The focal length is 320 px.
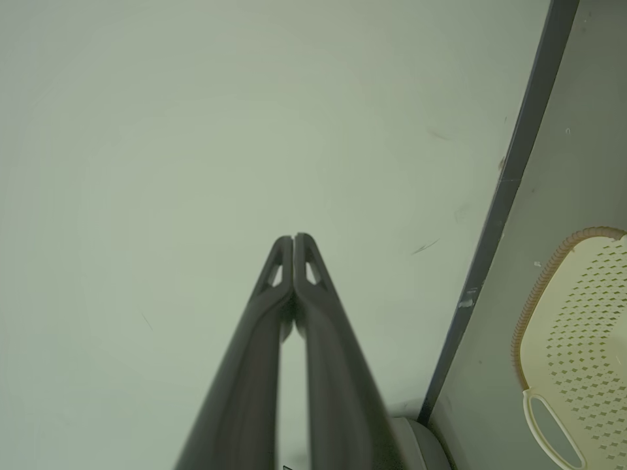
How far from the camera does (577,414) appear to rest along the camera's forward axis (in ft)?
1.47

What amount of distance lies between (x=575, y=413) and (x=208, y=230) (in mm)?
617

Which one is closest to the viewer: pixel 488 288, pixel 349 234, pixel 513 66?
pixel 513 66

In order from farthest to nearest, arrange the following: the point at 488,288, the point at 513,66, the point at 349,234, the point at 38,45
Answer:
the point at 488,288 → the point at 349,234 → the point at 513,66 → the point at 38,45

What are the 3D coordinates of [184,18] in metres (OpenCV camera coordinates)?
(-0.164, -0.279, 0.392)

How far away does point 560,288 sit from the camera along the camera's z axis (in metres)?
0.42

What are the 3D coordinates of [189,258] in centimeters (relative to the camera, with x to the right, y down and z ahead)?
(-24.4, 4.8, 62.2)

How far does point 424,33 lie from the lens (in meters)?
0.46

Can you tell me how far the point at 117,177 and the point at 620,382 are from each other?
79.5 centimetres

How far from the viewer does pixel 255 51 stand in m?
0.43

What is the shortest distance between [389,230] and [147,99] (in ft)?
1.61

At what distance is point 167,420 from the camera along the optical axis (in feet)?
3.04

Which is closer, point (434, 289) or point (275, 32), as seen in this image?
point (275, 32)

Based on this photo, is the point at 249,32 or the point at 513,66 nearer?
the point at 249,32

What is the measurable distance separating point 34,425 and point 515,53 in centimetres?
145.7

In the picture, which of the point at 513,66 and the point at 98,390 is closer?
the point at 513,66

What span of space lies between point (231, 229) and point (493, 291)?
602 millimetres

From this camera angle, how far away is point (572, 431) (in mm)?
432

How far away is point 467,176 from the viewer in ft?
2.03

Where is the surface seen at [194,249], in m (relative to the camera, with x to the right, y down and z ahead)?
(-0.232, 0.028, 0.613)

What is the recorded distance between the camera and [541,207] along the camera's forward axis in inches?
23.85

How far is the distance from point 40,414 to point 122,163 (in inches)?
34.06

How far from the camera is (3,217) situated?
478 mm
